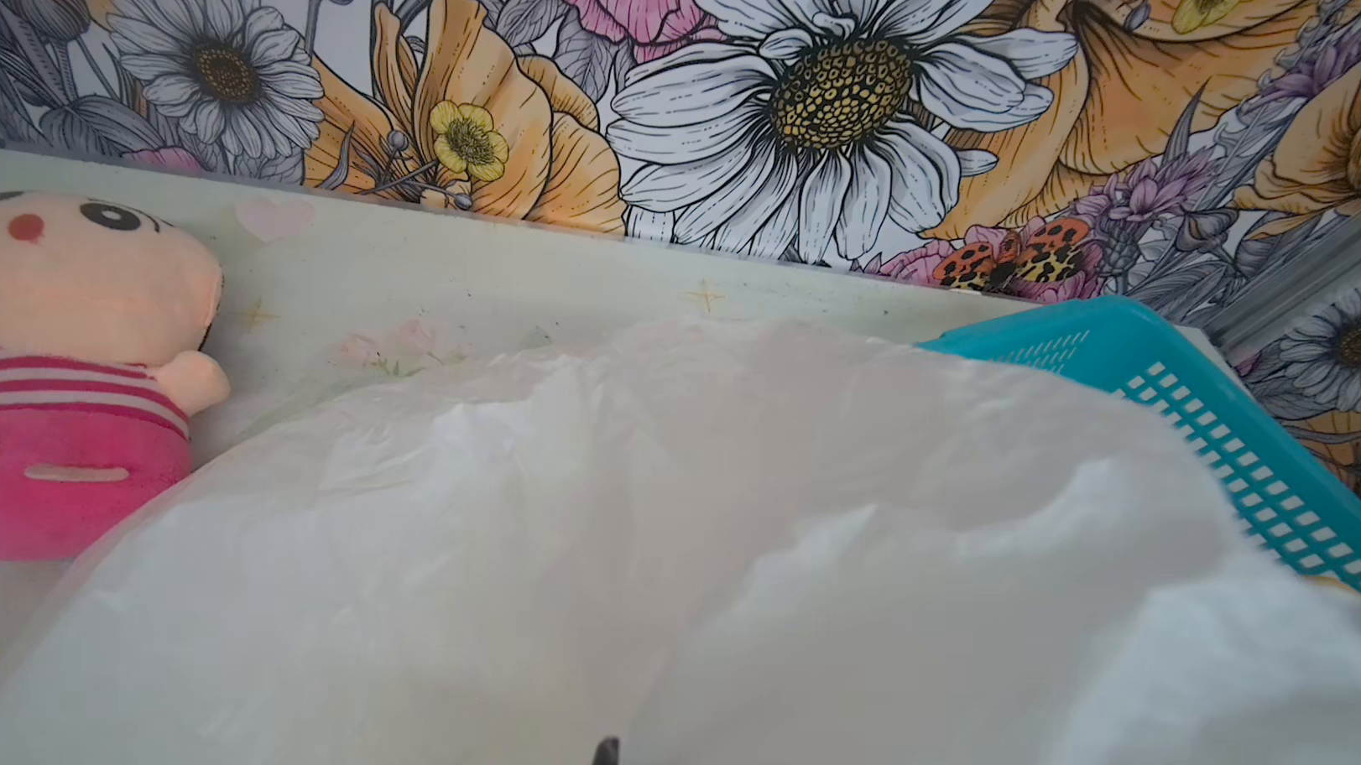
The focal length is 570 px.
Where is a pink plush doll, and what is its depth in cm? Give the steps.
Position in the image: (71, 293)
Edge pixels: (14, 560), (61, 196)
Apparent span = √((61 − 14)² + (560 − 196)²) = 367 px
Physical span ≈ 16.4 cm
Depth = focal length × physical span / apparent span = 570 × 16.4 / 367 = 25.5 cm
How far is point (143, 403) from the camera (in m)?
0.269
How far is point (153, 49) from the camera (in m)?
0.385
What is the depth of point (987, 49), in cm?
41.3
